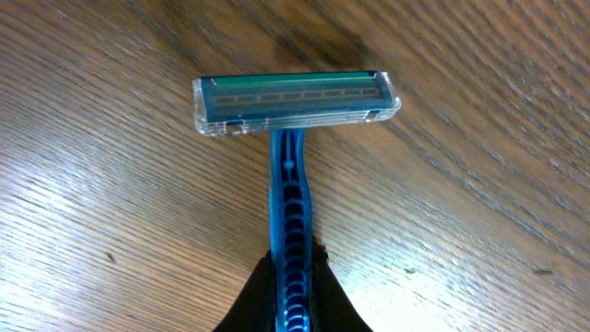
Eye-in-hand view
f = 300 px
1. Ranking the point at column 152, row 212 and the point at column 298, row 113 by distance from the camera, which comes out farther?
The point at column 152, row 212.
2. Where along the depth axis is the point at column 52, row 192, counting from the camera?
Approx. 8.8 centimetres.
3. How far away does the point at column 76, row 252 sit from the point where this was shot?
Approx. 9.5 centimetres.
